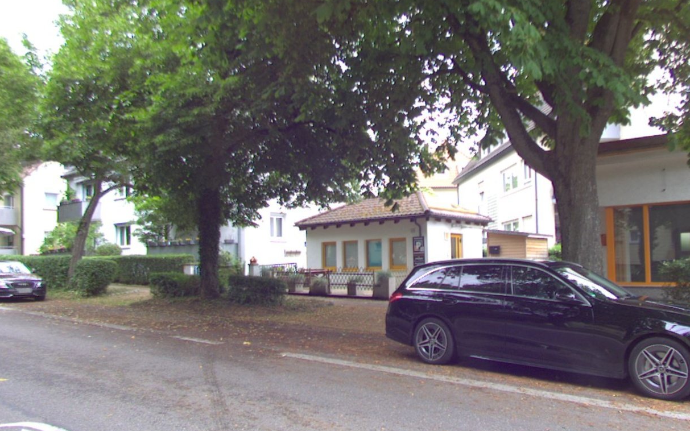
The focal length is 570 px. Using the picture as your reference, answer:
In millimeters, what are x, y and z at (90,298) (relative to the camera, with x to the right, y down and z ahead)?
(-9187, 2917, 20884)

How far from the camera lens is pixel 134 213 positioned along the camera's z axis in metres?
28.8

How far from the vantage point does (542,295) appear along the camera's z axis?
783 centimetres

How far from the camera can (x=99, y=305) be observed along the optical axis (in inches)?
737

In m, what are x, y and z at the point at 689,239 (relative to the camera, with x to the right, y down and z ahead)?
(11.44, 0.77, 18.26)

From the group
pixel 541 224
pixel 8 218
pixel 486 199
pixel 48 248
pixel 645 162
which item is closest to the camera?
pixel 645 162

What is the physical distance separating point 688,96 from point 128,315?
540 inches

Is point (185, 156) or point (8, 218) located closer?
point (185, 156)

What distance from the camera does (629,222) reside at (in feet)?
49.6

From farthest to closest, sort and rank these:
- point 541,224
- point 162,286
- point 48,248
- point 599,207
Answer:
1. point 48,248
2. point 541,224
3. point 162,286
4. point 599,207

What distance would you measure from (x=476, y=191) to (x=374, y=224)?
15.4 metres

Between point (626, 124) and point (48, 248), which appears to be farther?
point (48, 248)

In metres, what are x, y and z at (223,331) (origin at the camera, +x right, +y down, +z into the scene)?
(-2.42, 2.28, 11.47)

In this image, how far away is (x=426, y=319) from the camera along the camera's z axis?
25.9 ft

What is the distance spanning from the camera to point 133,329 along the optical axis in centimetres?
1194

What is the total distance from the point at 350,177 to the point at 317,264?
7948 millimetres

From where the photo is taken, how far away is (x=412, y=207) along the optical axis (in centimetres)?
2128

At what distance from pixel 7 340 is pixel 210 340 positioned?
3736 mm

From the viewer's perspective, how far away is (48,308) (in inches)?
713

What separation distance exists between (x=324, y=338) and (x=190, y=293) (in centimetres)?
761

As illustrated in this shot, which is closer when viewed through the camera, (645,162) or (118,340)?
(118,340)

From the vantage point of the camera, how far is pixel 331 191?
64.4 feet

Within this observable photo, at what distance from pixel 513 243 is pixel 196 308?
1133cm
